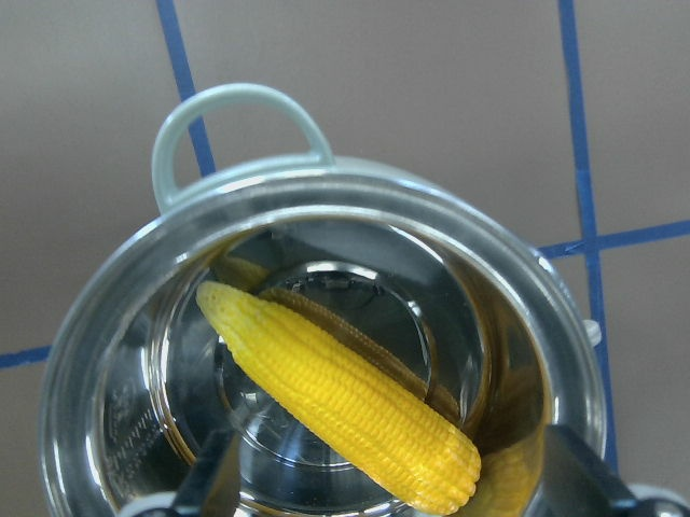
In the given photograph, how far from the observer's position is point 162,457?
0.28 m

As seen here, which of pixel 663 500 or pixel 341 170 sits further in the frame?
pixel 341 170

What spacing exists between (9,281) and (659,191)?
431 millimetres

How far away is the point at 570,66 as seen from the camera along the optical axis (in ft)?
1.03

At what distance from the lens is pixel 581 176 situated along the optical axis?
327 mm

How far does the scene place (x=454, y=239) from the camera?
200mm

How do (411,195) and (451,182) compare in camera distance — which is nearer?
(411,195)

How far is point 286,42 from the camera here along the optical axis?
0.991 ft

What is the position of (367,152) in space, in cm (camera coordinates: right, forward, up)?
(1.1, 31.7, 6.7)

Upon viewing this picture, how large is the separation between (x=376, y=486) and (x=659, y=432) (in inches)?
8.57

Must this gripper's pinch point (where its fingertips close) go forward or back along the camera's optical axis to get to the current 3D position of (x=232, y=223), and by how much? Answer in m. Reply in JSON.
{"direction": "forward", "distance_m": 0.033}

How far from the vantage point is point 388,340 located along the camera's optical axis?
1.011ft

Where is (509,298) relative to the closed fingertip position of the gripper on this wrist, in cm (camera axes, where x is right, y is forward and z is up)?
(5.6, 5.0, 4.1)

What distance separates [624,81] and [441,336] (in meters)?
0.20

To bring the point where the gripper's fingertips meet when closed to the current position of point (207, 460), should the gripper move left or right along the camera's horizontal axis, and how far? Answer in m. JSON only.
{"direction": "left", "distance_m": 0.048}

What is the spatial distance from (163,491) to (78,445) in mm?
68

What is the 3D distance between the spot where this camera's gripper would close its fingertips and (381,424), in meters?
0.10

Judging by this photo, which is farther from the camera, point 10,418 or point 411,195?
point 10,418

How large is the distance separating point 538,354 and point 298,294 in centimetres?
13.8

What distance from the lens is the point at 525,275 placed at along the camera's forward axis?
202 millimetres

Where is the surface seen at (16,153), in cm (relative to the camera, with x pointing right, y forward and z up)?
(-20.6, 30.6, 6.4)

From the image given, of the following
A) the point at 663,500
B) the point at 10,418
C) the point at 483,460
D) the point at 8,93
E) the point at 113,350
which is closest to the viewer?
the point at 663,500

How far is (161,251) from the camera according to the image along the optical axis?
0.627 feet

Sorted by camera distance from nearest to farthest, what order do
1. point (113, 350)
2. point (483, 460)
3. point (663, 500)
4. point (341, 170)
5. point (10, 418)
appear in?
1. point (663, 500)
2. point (341, 170)
3. point (113, 350)
4. point (483, 460)
5. point (10, 418)

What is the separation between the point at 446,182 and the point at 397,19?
104 mm

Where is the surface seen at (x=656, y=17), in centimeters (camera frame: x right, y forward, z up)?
(19.2, 31.0, 15.0)

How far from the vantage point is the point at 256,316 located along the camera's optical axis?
0.831ft
